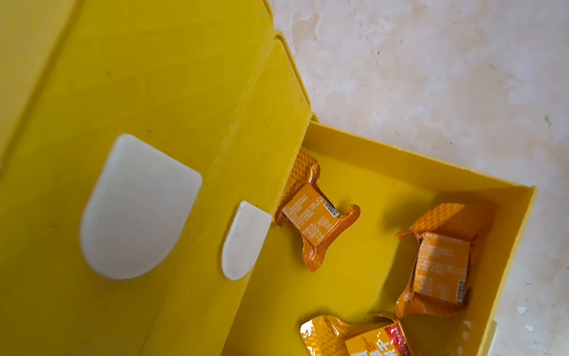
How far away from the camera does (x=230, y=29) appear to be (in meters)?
0.110

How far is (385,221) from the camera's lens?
241 millimetres

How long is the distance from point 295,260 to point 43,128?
210 millimetres

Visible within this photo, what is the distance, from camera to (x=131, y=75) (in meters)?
0.081

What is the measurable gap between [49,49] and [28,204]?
0.031 m

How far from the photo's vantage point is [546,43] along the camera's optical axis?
0.802 feet

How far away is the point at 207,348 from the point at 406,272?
0.150m

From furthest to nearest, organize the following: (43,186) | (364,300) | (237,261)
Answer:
(364,300) → (237,261) → (43,186)

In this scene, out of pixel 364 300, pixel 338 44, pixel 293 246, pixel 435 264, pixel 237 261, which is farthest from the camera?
pixel 338 44

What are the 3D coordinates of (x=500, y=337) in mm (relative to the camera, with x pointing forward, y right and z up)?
(200, 147, -101)

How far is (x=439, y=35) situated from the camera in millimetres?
273

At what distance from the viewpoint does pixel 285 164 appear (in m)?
0.181

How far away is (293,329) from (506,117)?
22.5 centimetres

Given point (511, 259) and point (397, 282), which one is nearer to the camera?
point (511, 259)

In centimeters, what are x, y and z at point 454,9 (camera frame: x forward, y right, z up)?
(27.5, 14.6, 13.4)

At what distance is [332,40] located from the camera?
11.96 inches

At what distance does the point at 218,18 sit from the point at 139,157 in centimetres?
5.0

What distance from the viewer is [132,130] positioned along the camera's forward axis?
84mm

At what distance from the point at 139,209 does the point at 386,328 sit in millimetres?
186

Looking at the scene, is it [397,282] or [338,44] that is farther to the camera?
[338,44]

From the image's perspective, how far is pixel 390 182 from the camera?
248 mm

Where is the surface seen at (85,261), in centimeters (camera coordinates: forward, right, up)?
(8.0, -5.2, -2.1)

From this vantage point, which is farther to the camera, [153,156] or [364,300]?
[364,300]
